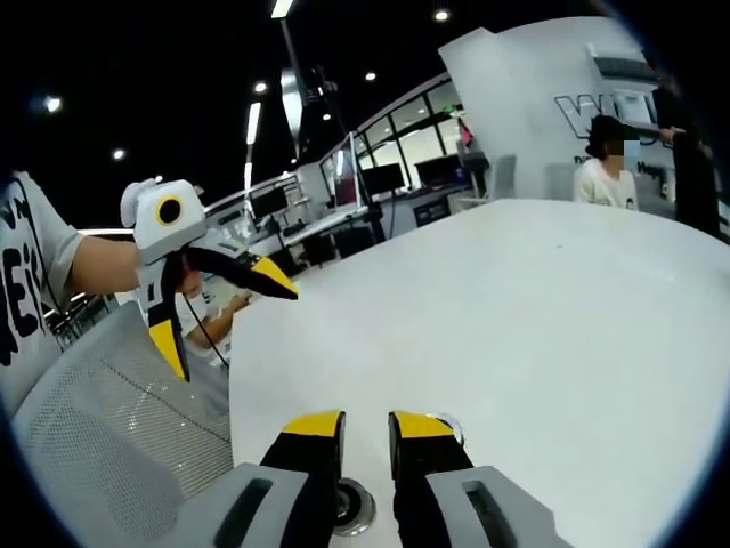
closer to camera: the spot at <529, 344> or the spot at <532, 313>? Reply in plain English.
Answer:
The spot at <529, 344> is nearer the lens.
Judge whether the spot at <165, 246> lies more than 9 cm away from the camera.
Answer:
yes
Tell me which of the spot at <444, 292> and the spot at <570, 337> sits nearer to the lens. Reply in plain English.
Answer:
The spot at <570, 337> is closer.
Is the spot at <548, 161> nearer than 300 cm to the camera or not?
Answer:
yes
